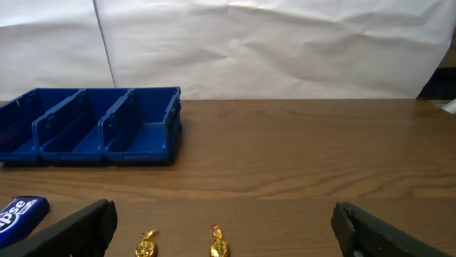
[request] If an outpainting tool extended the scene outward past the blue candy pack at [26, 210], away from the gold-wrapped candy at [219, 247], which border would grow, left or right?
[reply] left
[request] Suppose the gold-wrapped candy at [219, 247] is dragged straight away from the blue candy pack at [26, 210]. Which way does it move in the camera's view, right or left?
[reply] right
